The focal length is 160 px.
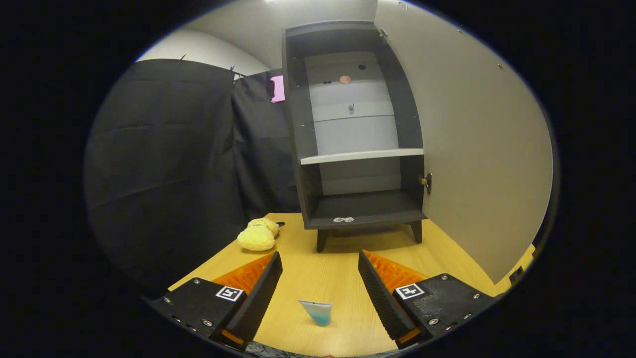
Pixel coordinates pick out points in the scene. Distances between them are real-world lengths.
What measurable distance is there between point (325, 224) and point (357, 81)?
66.7cm

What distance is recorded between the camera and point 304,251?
18.27 inches

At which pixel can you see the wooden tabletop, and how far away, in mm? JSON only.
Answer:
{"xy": [318, 279], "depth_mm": 331}

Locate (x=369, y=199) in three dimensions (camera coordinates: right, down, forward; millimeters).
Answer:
(162, 54, 545)

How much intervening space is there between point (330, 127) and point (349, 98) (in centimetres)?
17.0

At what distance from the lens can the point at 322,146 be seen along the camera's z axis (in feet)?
2.150

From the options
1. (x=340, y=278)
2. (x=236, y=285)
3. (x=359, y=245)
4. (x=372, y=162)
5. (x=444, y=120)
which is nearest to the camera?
(x=236, y=285)

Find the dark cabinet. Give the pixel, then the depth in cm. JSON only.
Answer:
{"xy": [297, 130], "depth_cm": 40.7}

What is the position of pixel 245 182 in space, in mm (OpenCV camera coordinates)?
(-498, -25, 978)

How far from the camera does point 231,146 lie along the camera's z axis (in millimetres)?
951

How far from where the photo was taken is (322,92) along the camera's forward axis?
598mm

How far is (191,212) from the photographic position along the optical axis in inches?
26.46

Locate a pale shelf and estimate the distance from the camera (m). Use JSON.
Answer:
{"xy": [361, 155], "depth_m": 0.388}

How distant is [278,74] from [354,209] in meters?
1.333

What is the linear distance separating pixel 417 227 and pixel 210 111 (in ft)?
4.287

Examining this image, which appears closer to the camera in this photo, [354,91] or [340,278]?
[340,278]

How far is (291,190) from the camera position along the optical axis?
977 millimetres

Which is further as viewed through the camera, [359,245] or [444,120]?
[359,245]

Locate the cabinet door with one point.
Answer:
(476, 148)

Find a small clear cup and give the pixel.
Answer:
[316,312]

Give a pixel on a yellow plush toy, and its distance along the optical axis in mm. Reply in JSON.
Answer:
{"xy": [258, 235], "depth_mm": 463}

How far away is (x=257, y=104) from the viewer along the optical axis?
97.4 cm

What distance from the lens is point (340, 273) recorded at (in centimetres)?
34.4
